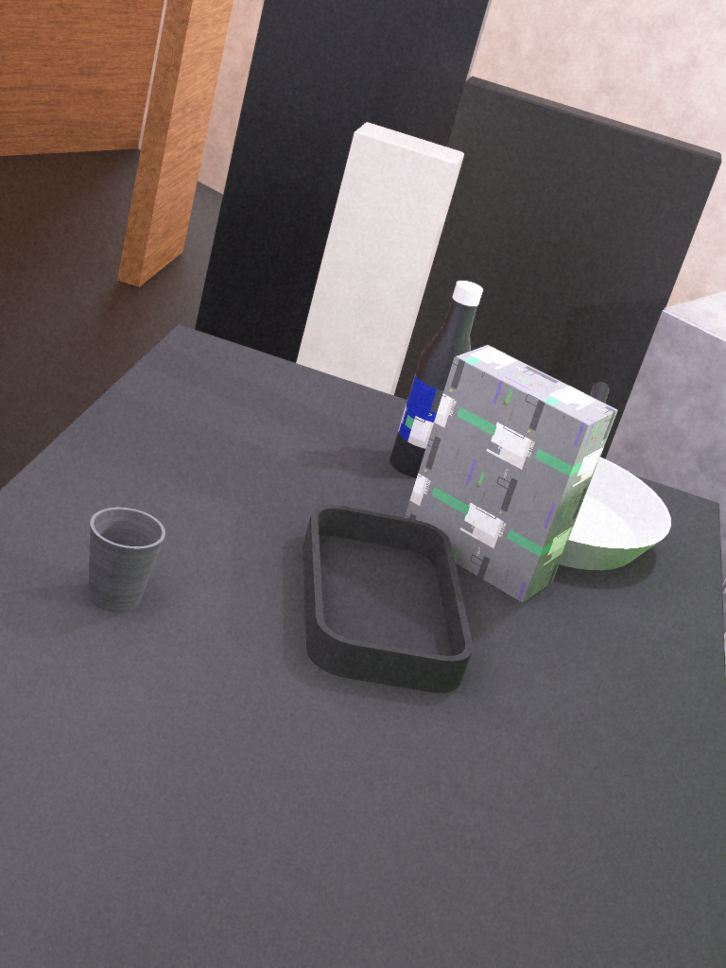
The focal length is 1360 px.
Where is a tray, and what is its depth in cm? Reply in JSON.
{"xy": [384, 600], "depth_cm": 133.4}
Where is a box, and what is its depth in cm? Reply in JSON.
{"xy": [509, 468], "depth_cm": 136.8}
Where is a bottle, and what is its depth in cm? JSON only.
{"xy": [434, 379], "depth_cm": 152.8}
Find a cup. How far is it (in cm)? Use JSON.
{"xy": [120, 563], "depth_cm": 117.8}
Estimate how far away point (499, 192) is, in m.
2.820
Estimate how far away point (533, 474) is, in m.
1.354
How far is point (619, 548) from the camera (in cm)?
146.4
